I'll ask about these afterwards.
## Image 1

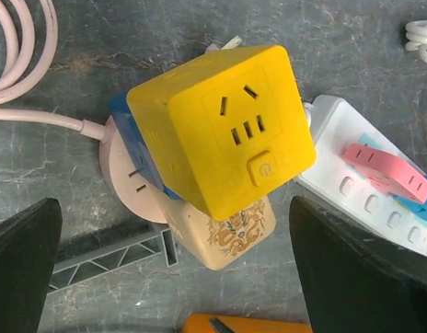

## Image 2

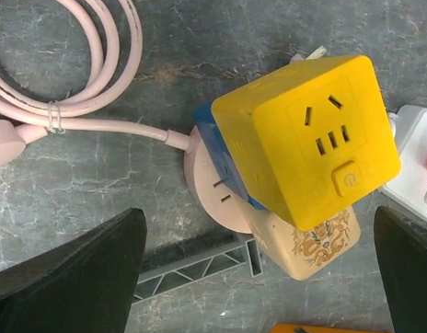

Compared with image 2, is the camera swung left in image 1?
no
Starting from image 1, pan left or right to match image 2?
left
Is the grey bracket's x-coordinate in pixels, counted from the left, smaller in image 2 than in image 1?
no
